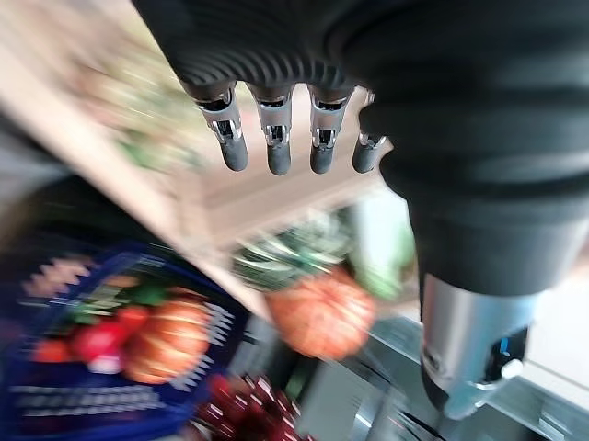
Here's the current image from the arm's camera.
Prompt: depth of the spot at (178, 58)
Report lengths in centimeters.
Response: approx. 7.0 cm

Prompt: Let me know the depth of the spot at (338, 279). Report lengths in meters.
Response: approx. 0.598 m

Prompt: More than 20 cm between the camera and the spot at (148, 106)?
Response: yes

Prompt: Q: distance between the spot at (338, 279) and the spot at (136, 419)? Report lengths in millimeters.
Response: approx. 453 mm

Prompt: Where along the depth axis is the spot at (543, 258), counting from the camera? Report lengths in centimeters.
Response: approx. 6.0 cm

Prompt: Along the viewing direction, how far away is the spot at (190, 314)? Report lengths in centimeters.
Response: approx. 63.0 cm

